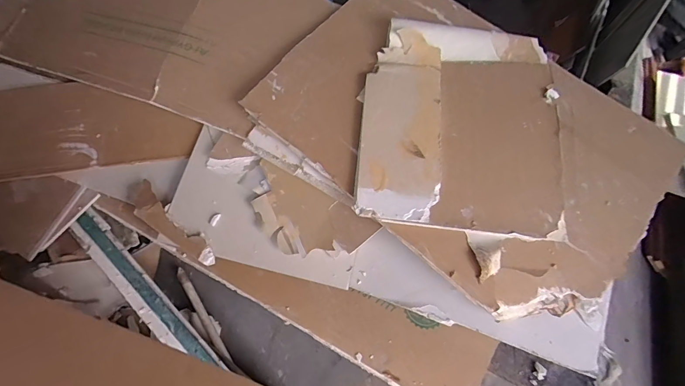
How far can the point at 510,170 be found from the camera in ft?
2.726

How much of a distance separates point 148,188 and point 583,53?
2636mm

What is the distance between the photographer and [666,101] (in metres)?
1.972

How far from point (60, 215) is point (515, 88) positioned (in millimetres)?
1336

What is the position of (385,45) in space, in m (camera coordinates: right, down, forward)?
(0.121, -0.411, 0.957)

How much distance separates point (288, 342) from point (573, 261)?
0.786 metres

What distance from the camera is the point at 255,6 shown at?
3.414 feet

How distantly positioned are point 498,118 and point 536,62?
0.783 ft

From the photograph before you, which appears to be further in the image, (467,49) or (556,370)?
(467,49)

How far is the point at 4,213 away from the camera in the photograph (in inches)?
40.07

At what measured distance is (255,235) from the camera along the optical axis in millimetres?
868

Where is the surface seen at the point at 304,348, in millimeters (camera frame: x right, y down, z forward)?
(-113, 460, 1015)

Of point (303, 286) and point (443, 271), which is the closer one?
point (443, 271)

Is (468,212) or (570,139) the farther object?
(570,139)

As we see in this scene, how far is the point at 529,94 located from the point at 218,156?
0.861 metres

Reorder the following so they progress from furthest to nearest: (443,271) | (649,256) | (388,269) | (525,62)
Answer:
(649,256) → (525,62) → (388,269) → (443,271)

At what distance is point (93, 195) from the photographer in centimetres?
100.3

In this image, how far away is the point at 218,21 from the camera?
103.4 centimetres

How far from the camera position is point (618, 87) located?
5.963ft

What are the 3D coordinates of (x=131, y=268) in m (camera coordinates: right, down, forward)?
(-0.641, 0.229, 1.044)

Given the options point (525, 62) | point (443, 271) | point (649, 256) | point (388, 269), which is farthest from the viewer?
point (649, 256)

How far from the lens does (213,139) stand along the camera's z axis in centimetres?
97.3

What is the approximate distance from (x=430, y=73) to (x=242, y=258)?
68.1 cm
